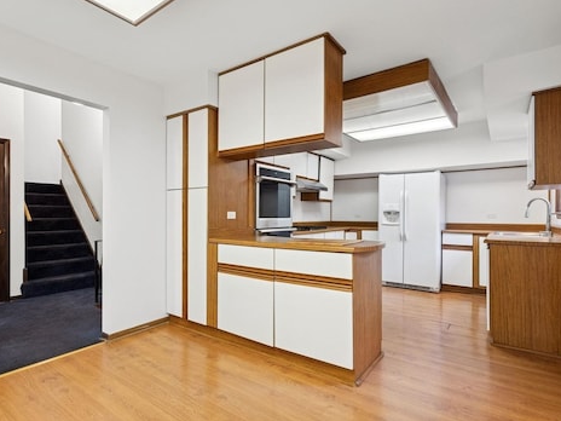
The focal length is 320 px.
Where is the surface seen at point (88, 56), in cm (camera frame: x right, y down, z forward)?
(-170, -136, 271)

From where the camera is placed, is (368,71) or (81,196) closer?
(368,71)

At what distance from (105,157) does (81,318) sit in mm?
1841

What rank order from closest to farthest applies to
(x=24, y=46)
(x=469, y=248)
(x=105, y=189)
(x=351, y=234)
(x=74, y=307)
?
(x=24, y=46)
(x=105, y=189)
(x=74, y=307)
(x=469, y=248)
(x=351, y=234)

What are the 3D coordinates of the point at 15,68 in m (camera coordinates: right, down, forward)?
(-2.00, -1.07, 2.25)

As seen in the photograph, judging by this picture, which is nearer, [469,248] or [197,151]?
[197,151]

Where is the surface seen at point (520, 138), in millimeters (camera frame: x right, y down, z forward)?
(3179, -955, 4729)

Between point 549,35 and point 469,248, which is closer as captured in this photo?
point 549,35

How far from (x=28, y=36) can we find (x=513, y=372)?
447 centimetres

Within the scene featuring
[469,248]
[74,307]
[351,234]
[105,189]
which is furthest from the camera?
[351,234]

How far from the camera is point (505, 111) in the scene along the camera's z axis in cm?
364

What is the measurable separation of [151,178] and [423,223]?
4077 mm

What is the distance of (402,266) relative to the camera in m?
5.37

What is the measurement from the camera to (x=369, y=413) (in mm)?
1922

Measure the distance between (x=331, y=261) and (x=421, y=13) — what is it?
179 centimetres

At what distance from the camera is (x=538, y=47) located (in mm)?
2865

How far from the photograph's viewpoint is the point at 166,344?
2798 millimetres

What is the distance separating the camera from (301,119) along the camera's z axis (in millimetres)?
2647

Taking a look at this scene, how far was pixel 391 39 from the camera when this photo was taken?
104 inches

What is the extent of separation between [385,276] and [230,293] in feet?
11.2

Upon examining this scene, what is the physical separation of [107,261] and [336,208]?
481 cm

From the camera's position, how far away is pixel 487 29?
2572 millimetres

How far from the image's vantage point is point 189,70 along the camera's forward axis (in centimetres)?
310
